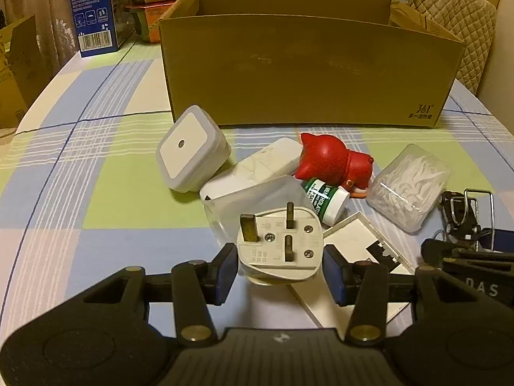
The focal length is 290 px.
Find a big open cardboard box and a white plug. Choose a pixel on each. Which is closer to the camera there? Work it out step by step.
Big open cardboard box: at (307, 65), depth ≈ 26.7 cm
White plug: at (279, 244), depth ≈ 15.7 cm
Compare the depths: 15.7 < 26.7
Answer: white plug
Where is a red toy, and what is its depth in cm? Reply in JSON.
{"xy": [333, 163], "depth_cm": 24.1}
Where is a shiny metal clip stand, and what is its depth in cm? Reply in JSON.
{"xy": [468, 213], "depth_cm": 21.3}
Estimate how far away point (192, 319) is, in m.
0.066
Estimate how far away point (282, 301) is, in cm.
18.6
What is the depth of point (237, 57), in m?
0.253
